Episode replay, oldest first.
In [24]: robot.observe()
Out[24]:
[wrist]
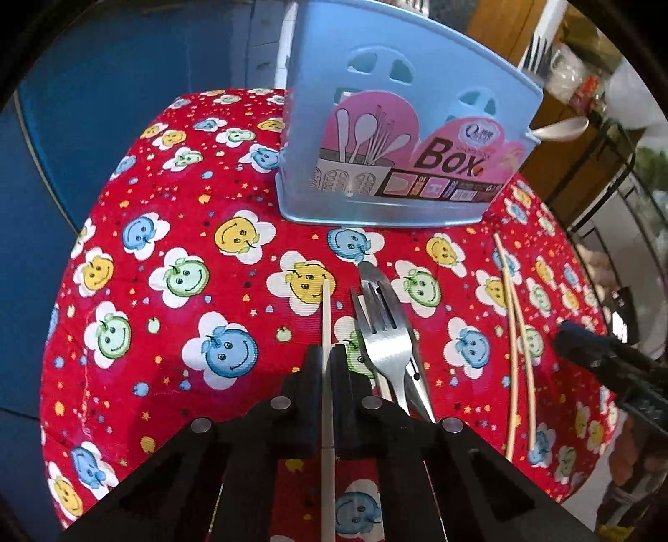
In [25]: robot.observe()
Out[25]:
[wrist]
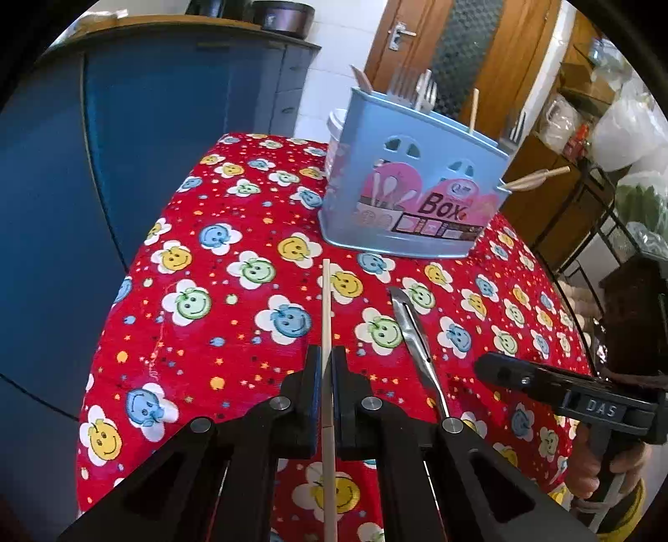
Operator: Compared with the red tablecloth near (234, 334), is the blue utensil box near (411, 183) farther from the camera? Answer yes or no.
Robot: Yes.
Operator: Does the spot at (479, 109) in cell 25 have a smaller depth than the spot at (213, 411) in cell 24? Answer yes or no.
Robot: No.
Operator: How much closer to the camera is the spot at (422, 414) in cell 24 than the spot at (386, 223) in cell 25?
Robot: 110 mm.
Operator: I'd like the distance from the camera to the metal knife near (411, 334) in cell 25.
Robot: Roughly 198 mm.
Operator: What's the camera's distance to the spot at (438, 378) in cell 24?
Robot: Roughly 133 mm.
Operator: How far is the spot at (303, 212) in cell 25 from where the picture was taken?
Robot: Roughly 266 mm.
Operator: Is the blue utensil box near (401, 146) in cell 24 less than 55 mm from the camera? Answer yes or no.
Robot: No.
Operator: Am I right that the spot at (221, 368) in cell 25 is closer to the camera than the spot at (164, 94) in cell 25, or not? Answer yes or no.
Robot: Yes.
